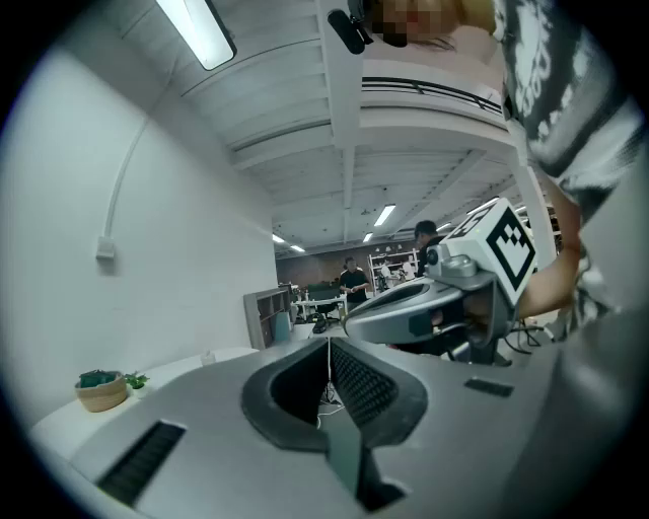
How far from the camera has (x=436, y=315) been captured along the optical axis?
106mm

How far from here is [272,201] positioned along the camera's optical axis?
2.73 meters

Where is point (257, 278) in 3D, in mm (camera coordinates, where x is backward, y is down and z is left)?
(-1712, 223, 813)

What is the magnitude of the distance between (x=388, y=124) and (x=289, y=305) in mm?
2537

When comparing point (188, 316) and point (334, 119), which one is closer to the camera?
point (188, 316)

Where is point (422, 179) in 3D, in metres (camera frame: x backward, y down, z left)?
(-2.527, -1.574, -1.903)

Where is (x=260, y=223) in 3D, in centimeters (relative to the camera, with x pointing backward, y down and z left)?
(-197.1, -49.4, 89.9)

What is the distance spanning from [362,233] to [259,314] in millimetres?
4291

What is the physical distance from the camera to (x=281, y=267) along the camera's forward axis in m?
4.91

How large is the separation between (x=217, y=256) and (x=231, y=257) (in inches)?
7.57

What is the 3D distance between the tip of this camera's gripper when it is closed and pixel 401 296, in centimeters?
9.2

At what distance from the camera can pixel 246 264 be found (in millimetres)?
1554

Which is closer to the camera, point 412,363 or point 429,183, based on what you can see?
point 412,363

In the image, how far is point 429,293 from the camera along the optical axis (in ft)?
0.40

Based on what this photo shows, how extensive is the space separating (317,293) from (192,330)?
358.0cm

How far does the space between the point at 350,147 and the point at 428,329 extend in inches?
72.69

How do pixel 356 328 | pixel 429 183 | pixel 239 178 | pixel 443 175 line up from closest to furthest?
pixel 356 328 → pixel 239 178 → pixel 443 175 → pixel 429 183

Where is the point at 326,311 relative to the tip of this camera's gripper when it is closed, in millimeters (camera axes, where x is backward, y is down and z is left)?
(-4289, 1501, 2)

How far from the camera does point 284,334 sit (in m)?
1.70

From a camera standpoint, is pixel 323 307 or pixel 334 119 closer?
pixel 334 119

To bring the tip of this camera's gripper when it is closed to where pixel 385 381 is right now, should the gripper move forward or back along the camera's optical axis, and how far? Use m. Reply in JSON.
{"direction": "back", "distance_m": 0.056}

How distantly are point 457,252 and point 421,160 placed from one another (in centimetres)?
279.3

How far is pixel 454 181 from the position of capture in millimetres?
2229

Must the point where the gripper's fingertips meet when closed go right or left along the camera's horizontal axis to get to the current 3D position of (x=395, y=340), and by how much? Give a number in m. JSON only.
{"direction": "right", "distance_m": 0.051}

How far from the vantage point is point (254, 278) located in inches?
65.08

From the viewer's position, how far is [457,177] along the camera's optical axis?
2109 mm

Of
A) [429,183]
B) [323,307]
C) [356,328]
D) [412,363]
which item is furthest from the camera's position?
[323,307]
